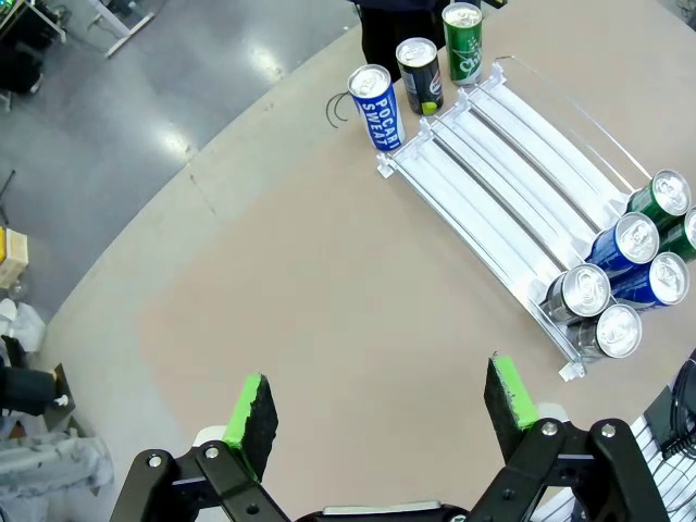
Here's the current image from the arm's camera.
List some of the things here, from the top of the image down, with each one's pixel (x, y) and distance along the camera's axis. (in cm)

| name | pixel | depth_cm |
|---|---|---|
| green soda can | [462, 22] | 41.5 |
| black soda can | [417, 57] | 44.2 |
| blue soda can | [371, 87] | 43.1 |
| white wire rack | [529, 194] | 47.7 |
| green soda can | [666, 198] | 30.3 |
| green soda can | [680, 239] | 30.6 |
| blue soda can | [633, 241] | 30.7 |
| cardboard box | [13, 244] | 193.5 |
| blue soda can | [665, 282] | 29.0 |
| clear plastic bag | [27, 327] | 177.7 |

